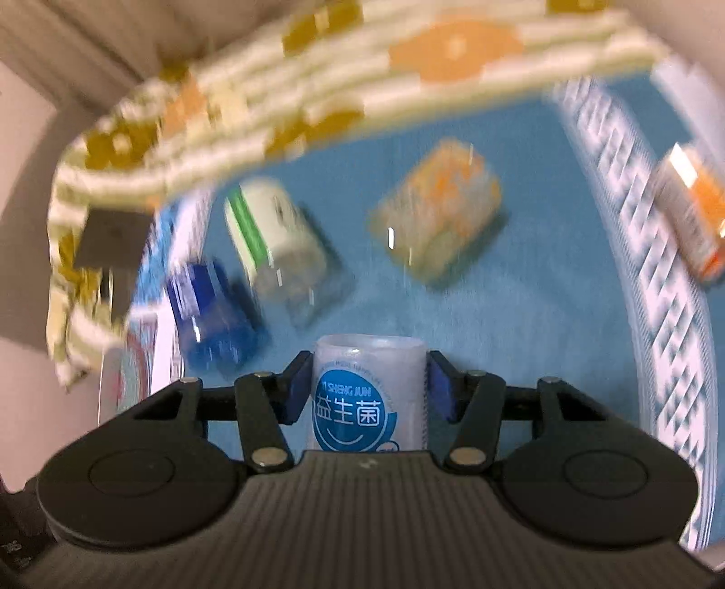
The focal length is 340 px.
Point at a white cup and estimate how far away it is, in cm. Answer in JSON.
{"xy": [368, 381], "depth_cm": 11.3}
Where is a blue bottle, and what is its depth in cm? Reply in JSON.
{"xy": [217, 336], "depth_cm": 23.6}
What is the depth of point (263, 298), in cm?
24.5
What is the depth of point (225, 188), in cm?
37.6
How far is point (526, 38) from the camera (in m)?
0.517
